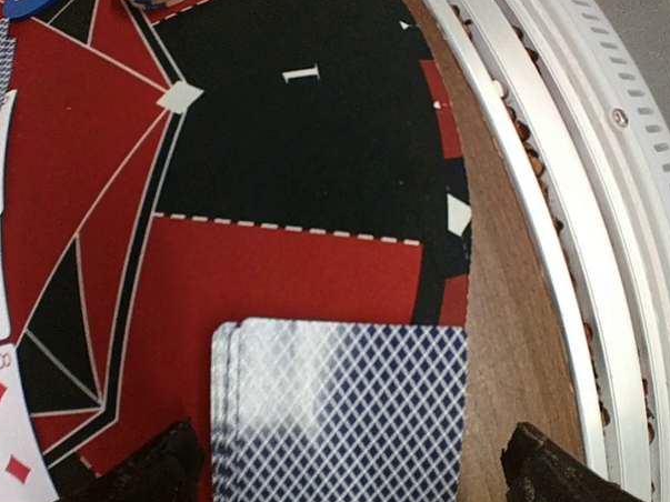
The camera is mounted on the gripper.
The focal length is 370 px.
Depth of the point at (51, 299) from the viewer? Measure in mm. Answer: 103mm
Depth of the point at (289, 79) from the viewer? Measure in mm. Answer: 126mm
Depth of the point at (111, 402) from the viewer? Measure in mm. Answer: 100mm
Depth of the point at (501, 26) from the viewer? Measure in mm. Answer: 145mm
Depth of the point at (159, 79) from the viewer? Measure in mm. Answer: 121mm
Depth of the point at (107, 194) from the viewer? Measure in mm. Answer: 112mm
